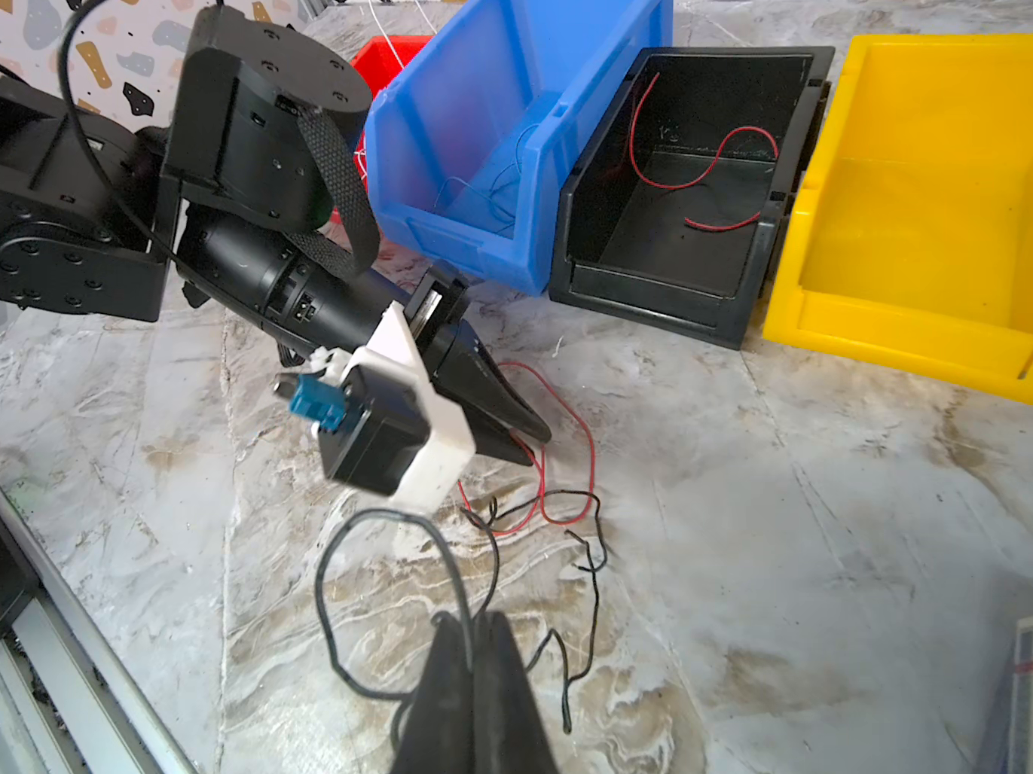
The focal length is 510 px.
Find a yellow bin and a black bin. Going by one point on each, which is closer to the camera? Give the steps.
Yellow bin: pixel (965, 250), depth: about 29.7 cm
Black bin: pixel (729, 89), depth: about 34.8 cm
Depths: 29.7 < 34.8
Closer to the camera: yellow bin
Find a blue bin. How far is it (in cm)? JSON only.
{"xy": [483, 121], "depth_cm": 45.5}
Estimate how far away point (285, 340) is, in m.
0.26
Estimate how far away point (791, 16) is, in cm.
45.4
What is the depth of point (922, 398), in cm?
26.6
